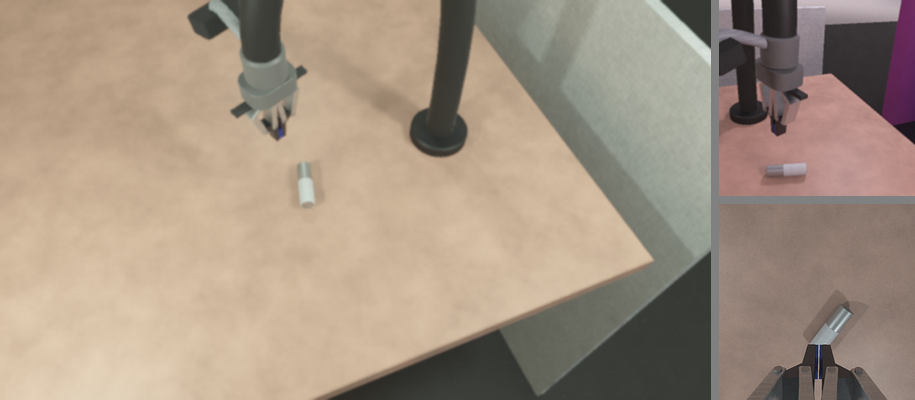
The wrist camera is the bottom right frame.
camera to the battery at [832, 326] distance pls
A rough figure will do.
about 244 mm
What is the depth value of the spot at [778, 344]? A rough figure will do.
about 271 mm
does the spot at [871, 245] exceed 400 mm in distance from the camera
(Y/N)
N
Tell me how far it is between the battery at [832, 326] and the spot at [871, 245]. A rough figure will do.
about 105 mm
What distance separates the spot at [778, 344] from the spot at [740, 296]? A rough figure will do.
about 77 mm
The spot at [738, 323] is how far from the camera? A rough figure will do.
about 261 mm
how far the spot at [890, 325] from the spot at [748, 275]
A rough figure will do.
about 190 mm
depth of the spot at [860, 286]
A rough figure will do.
about 251 mm
